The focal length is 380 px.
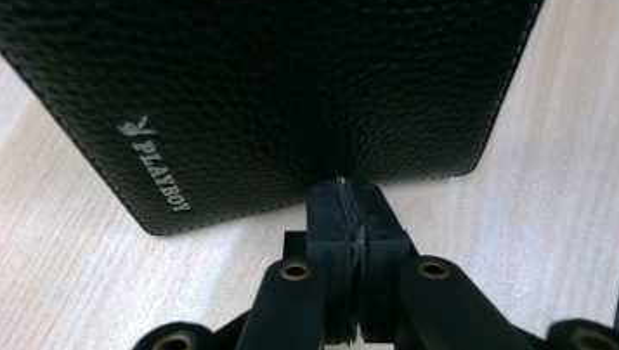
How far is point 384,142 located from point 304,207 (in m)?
0.034

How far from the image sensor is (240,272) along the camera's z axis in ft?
0.354

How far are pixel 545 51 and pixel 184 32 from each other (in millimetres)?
127

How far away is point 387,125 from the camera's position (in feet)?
0.297

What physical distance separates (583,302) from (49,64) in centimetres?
14.2

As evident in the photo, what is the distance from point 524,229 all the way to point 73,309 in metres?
0.134

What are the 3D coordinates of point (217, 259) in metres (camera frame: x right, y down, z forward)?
(-0.027, 0.025, 0.109)

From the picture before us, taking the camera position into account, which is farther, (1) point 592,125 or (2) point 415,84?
(1) point 592,125

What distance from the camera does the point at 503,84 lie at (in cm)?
8.7

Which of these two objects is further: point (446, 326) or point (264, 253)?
point (264, 253)

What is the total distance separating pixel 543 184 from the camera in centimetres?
11.8

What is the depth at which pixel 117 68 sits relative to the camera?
0.066 meters

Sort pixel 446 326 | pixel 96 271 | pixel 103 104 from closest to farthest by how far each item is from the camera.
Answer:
pixel 446 326 < pixel 103 104 < pixel 96 271

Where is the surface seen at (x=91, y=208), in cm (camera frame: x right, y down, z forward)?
(-6.6, 1.0, 11.3)

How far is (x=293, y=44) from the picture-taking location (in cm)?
6.9

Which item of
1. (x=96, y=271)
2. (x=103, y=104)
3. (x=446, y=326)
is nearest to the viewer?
(x=446, y=326)

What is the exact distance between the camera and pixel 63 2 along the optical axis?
0.056 m

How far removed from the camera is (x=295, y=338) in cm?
4.4

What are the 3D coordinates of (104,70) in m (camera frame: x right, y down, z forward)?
(-0.036, -0.018, 0.066)

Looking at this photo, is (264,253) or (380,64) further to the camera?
(264,253)

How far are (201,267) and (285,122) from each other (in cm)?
5.2

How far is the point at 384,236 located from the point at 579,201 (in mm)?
89

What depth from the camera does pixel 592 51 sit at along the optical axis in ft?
0.438
